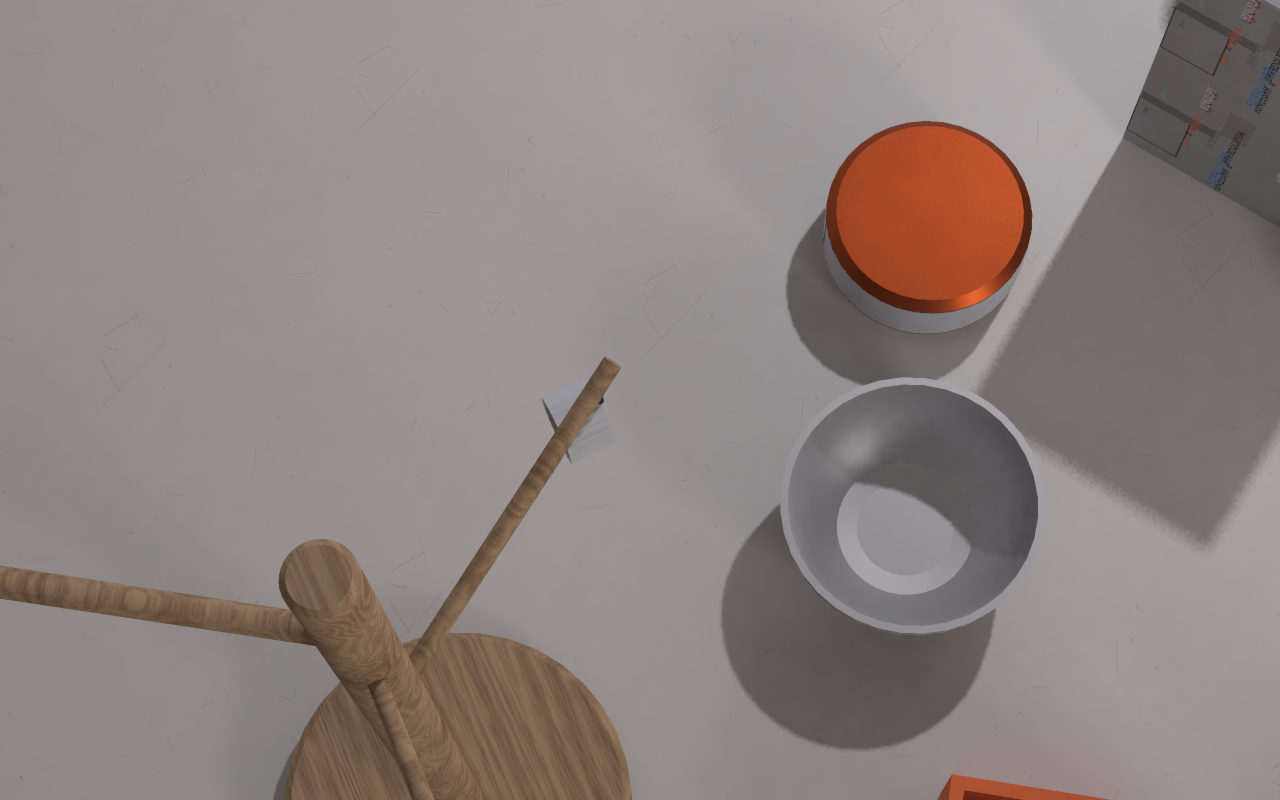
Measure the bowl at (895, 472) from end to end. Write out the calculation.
True size ~ 10.3 cm
Opposite edges: (854, 389), (971, 621)
Size in pixels = sqrt((971 - 854)**2 + (621 - 389)**2) = 260 px
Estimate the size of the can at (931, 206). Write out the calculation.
True size ~ 8.9 cm
Opposite edges: (900, 330), (952, 124)
Size in pixels = sqrt((952 - 900)**2 + (330 - 124)**2) = 212 px
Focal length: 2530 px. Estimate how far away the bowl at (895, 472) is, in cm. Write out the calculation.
Distance = focal length * true size / size in pixels = 2530 * 10.3 / 260 = 100.2 cm
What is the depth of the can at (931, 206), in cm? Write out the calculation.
Distance = focal length * true size / size in pixels = 2530 * 8.9 / 212 = 106.2 cm
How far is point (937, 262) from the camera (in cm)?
103.3
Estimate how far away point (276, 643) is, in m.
1.028
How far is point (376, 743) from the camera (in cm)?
100.0
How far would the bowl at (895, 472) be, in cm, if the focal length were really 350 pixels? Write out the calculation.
Distance = focal length * true size / size in pixels = 350 * 10.3 / 260 = 13.9 cm
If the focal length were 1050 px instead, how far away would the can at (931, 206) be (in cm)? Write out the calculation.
Distance = focal length * true size / size in pixels = 1050 * 8.9 / 212 = 44.1 cm
